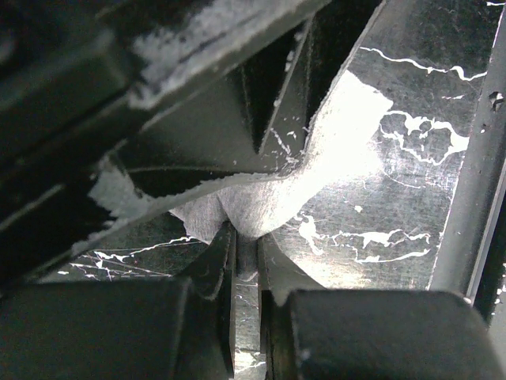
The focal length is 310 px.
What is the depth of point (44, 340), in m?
0.030
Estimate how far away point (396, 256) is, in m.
0.174
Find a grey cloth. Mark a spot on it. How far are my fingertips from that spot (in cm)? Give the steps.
Where the fingertips would meet: at (250, 233), depth ≈ 14.9 cm
Grey cloth: at (345, 123), depth ≈ 12.3 cm
Ahead = object depth - fingertip depth = 12.3 - 14.9 = -2.6 cm
Right of the fingertips ≈ 3.8 cm
Down from the fingertips ≈ -4.7 cm
Straight-line distance = sqrt(ahead^2 + right^2 + down^2) = sqrt((-2.6)^2 + 3.8^2 + (-4.7)^2) = 6.6 cm
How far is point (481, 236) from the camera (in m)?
0.194
